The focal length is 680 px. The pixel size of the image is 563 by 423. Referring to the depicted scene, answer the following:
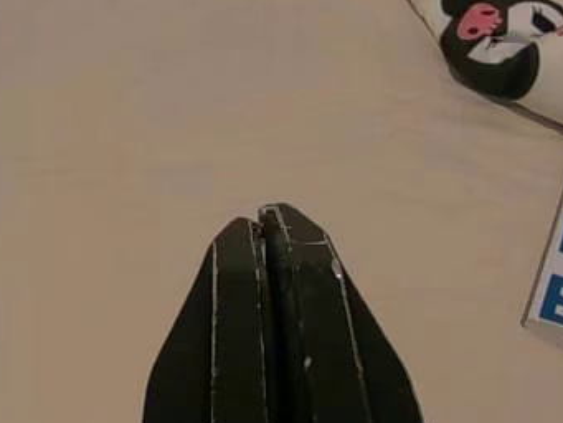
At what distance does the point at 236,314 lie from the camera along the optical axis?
0.264ft

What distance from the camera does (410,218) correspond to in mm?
502

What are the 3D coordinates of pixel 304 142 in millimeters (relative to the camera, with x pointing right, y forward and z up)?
(18, 548, 55)

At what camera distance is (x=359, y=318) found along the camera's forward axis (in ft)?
0.263

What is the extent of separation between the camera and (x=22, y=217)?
1.704ft

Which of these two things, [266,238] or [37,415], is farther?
[37,415]

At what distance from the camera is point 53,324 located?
0.465 m

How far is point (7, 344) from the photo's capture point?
0.460m

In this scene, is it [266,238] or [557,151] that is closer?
[266,238]

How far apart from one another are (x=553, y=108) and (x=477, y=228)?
0.125 m

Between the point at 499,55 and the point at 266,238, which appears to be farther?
the point at 499,55

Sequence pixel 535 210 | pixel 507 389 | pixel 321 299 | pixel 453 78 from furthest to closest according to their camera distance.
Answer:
pixel 453 78 → pixel 535 210 → pixel 507 389 → pixel 321 299

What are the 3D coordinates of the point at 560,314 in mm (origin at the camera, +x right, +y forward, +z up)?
(174, 447, -64)

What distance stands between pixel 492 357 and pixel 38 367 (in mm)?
293

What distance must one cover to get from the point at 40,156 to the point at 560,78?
0.416m

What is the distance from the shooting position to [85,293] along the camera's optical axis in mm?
479

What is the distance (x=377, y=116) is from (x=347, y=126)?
1.05 inches

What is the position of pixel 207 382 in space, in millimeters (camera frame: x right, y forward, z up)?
(-8, 74, -18)

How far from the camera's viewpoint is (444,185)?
51.9 cm

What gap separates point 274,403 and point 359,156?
0.472m

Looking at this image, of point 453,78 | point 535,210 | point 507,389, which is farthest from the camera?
point 453,78

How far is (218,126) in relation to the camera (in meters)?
0.563
